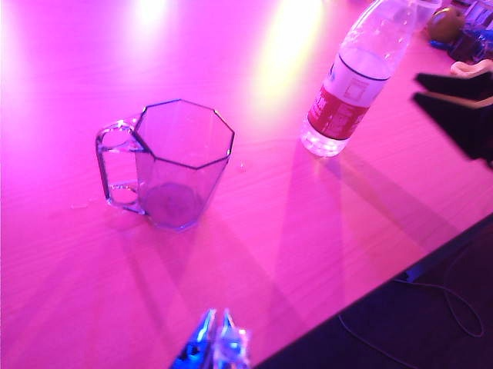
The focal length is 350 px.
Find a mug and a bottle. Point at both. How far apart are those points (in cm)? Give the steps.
Mug: pixel (180, 138), depth ≈ 32.9 cm
Bottle: pixel (372, 49), depth ≈ 34.6 cm
Gap in the image plane ≈ 20.6 cm
Depth gap = 34.6 − 32.9 = 1.7 cm
Distance = √(gap in the image plane² + depth gap²) = √(20.6² + 1.7²) = 20.7 cm
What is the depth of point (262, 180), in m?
0.422
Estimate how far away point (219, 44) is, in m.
0.601
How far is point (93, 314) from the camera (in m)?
0.276
